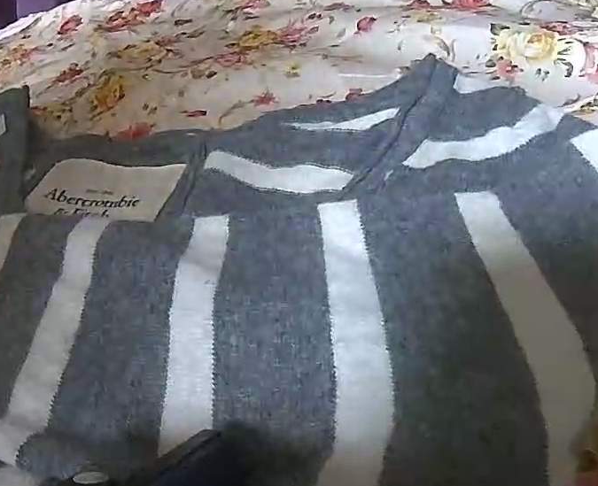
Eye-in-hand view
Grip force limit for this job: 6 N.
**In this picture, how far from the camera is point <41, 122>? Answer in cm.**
33.7 cm.

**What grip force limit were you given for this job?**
6 N

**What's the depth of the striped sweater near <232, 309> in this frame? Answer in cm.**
17.5 cm.

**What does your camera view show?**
A grey knit garment with white stripes is lying on a floral-patterned fabric, with part of a dark object at the bottom edge of the view.

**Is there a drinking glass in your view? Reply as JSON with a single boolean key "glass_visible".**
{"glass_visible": false}

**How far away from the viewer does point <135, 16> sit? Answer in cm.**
47.3 cm.

